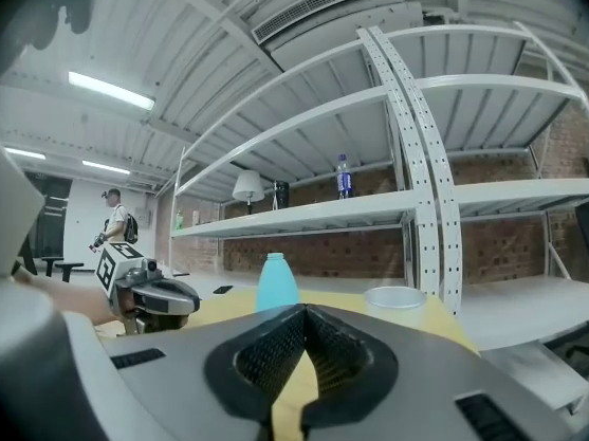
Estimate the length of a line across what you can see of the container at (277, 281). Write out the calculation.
Actual size ~ 5.6 cm
Opposite edges: (258, 283), (293, 276)
Apparent size = sqrt((293 - 258)**2 + (283 - 276)**2) = 36 px
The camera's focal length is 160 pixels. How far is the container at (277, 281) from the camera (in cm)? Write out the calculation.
Depth = focal length * actual size / apparent size = 160 * 5.6 / 36 = 24.9 cm
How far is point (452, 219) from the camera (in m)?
0.332
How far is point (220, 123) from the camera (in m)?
1.018
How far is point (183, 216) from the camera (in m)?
2.695
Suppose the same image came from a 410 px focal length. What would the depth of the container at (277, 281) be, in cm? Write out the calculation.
Depth = focal length * actual size / apparent size = 410 * 5.6 / 36 = 63.8 cm
